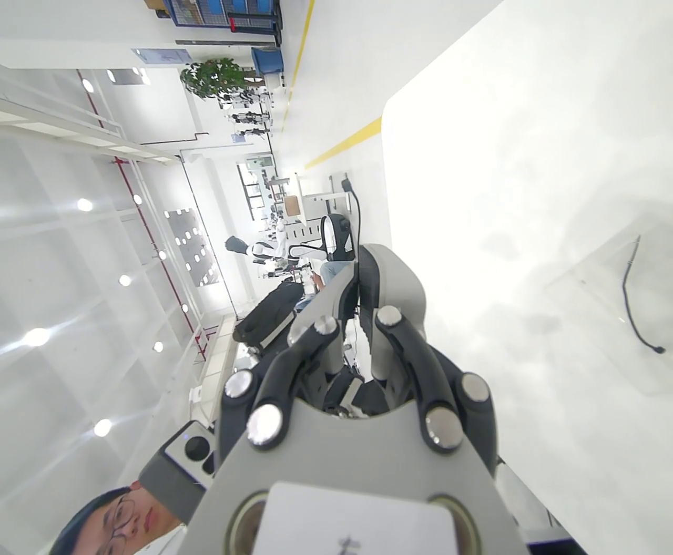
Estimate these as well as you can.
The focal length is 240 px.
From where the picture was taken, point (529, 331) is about 0.3 metres away.
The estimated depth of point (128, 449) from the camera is 3.9 metres.
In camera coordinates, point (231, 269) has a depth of 6.4 metres.
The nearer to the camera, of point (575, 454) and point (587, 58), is point (587, 58).
